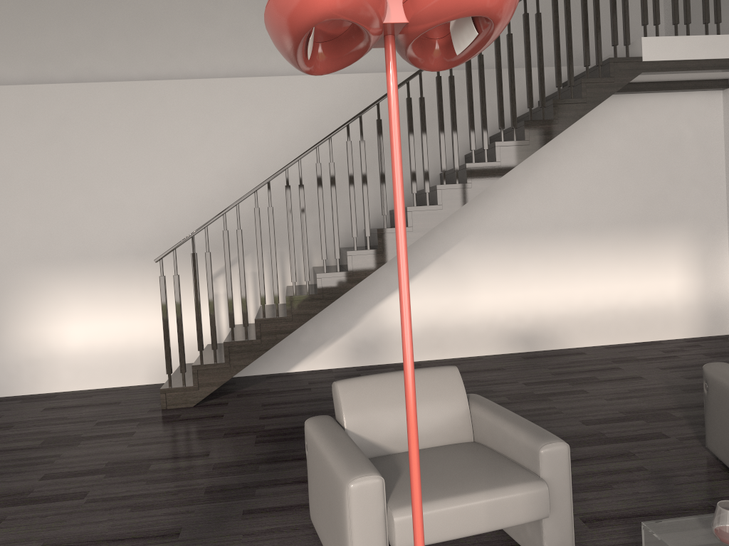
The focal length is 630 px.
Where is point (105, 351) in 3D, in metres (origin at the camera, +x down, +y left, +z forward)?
(1.02, 2.55, 6.23)

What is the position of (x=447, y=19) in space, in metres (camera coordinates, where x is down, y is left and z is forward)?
(-0.29, -0.11, 0.80)

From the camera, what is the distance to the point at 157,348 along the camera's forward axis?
628 cm

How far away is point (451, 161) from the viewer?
6563 millimetres

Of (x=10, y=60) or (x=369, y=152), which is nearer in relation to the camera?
(x=369, y=152)

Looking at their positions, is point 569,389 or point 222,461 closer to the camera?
point 222,461

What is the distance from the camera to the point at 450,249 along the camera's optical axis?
659 centimetres

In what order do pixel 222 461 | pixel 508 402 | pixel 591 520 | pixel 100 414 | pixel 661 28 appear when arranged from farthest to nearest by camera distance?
pixel 661 28 → pixel 100 414 → pixel 508 402 → pixel 222 461 → pixel 591 520

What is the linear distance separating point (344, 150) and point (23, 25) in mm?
3900

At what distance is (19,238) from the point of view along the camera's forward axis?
6.10 meters

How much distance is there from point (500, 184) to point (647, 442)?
3.32 metres

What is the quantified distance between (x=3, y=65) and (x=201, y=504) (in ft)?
19.2

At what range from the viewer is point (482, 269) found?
6.64 metres

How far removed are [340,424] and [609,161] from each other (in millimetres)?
5001

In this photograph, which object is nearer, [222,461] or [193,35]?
[222,461]

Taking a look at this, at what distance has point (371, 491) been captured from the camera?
2303 millimetres

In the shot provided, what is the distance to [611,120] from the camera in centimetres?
675

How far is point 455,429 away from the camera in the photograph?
9.98ft

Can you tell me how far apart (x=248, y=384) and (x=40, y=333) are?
82.9 inches

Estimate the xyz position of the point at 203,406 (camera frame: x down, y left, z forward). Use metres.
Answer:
(1.34, 1.36, 5.36)

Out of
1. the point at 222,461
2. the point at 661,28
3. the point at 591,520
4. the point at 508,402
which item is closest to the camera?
the point at 591,520

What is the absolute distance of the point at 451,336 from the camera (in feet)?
21.7

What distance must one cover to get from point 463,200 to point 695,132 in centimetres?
312
